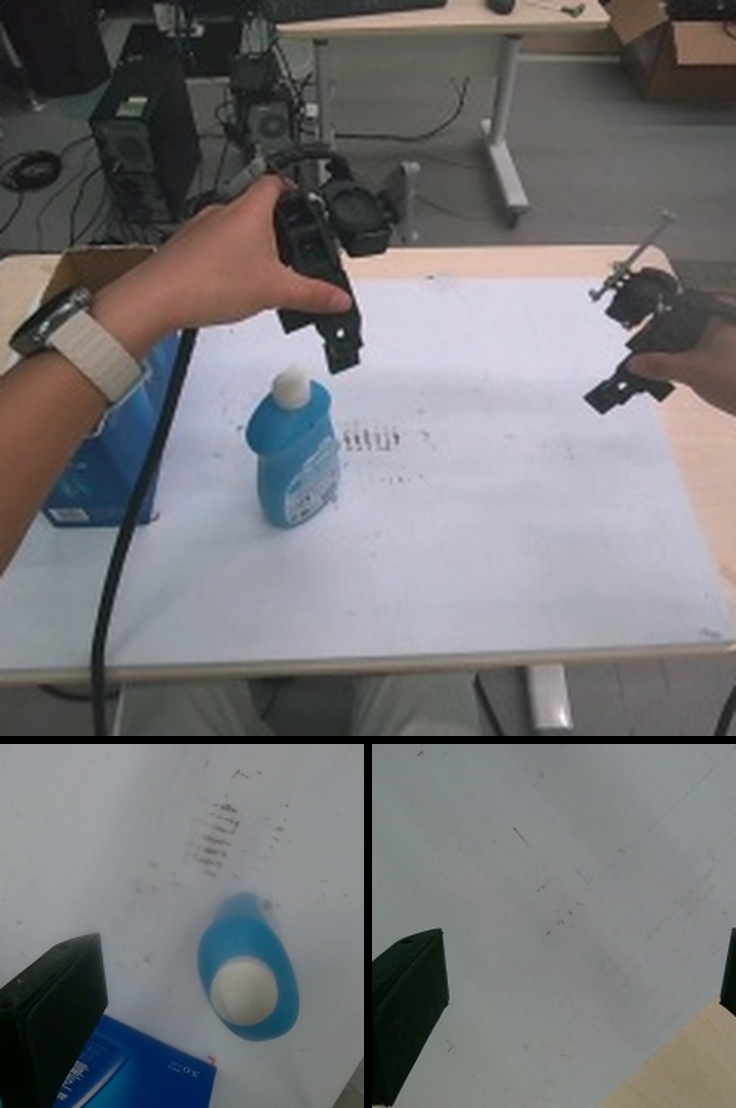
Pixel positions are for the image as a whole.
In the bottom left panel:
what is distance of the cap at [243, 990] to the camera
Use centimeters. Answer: The distance from the camera to the cap at [243, 990] is 15.3 cm.
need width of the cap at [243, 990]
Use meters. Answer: The width across the cap at [243, 990] works out to 0.031 m.
